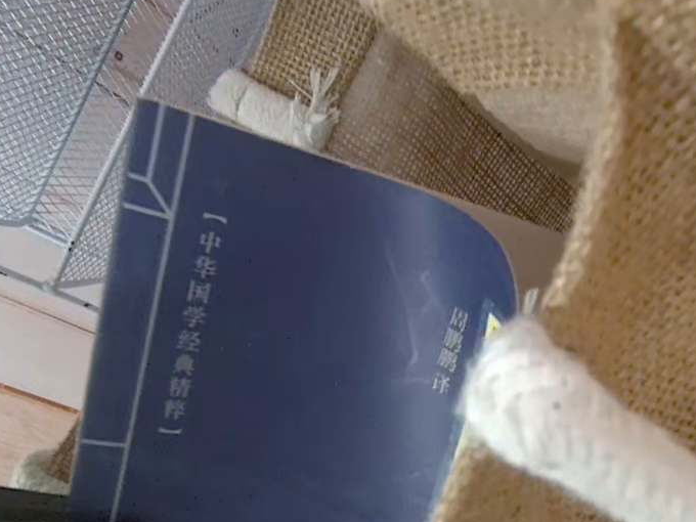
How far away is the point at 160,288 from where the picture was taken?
14.1cm

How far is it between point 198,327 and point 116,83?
0.32m

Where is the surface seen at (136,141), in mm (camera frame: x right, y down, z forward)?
(-36, -18, 137)

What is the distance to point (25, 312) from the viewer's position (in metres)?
0.46

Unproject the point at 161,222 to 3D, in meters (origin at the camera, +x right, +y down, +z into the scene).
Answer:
(-0.034, -0.005, 0.139)

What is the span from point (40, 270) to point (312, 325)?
34.8 centimetres

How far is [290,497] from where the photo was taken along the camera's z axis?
0.496 feet

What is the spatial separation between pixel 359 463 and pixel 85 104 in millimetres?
329

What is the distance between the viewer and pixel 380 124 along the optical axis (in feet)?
0.74

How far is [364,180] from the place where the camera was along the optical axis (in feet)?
0.48

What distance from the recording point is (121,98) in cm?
43.5

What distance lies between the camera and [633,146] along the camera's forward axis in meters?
0.07

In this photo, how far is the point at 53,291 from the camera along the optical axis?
0.44m

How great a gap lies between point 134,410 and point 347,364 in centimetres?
4.3

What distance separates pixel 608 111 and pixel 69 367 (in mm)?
464

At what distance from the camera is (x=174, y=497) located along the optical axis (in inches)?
5.74

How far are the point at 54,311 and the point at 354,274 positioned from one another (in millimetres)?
368

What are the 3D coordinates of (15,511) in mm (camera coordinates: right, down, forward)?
(-63, 46, 139)
